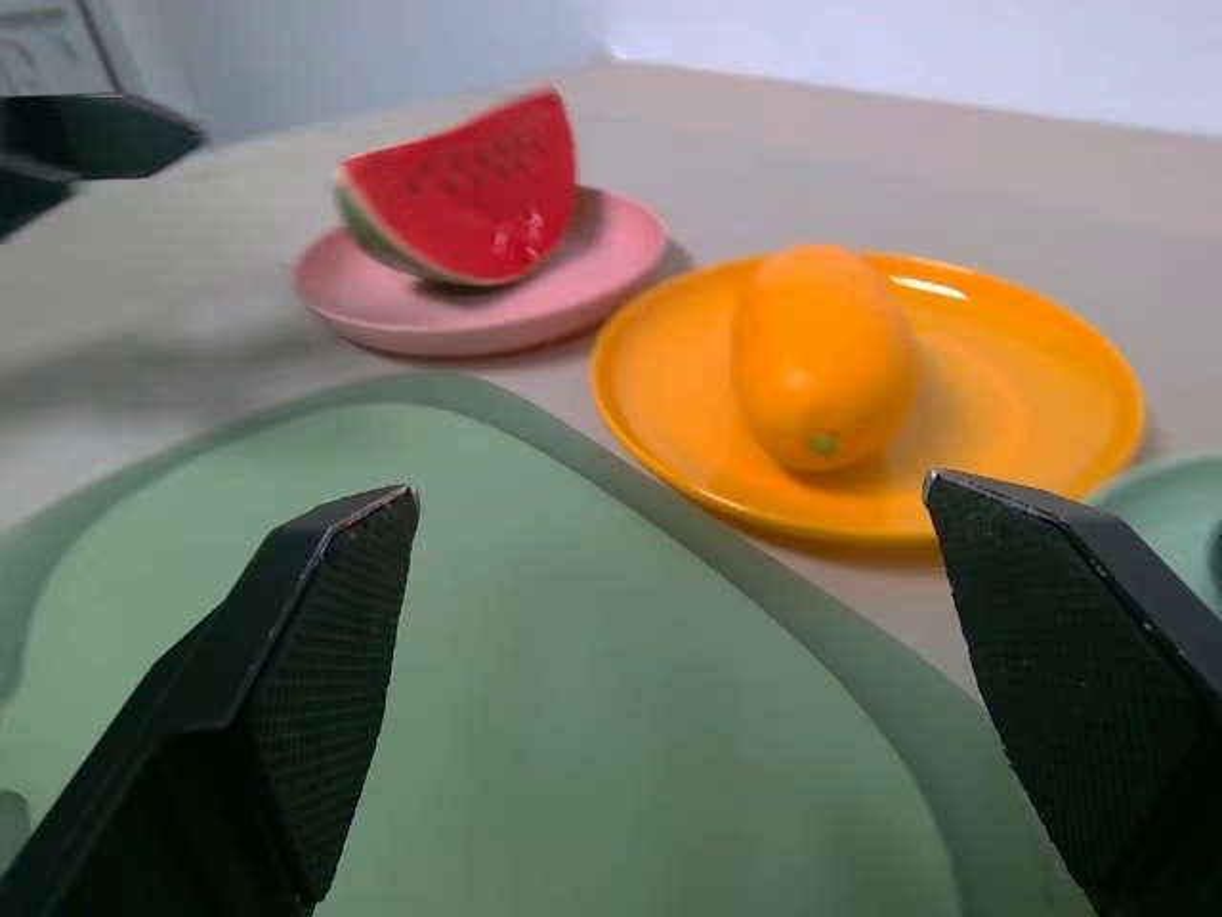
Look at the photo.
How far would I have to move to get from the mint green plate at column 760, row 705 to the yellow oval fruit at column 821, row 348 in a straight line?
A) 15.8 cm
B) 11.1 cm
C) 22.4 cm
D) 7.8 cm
B
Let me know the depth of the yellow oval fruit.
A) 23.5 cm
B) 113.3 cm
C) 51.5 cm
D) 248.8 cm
A
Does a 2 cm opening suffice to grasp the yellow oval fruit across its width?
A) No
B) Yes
A
